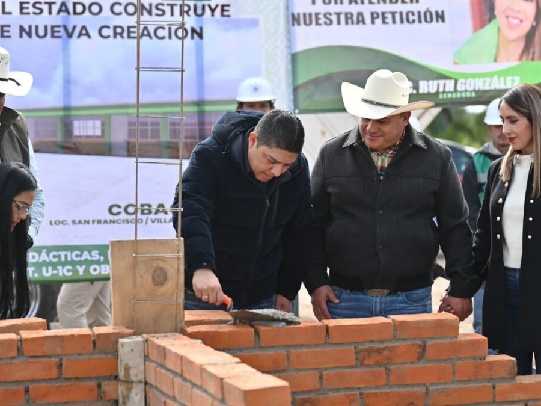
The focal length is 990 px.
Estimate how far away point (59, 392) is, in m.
3.727
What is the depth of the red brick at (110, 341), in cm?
376.8
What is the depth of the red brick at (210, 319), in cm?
396.1
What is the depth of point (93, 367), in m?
3.738
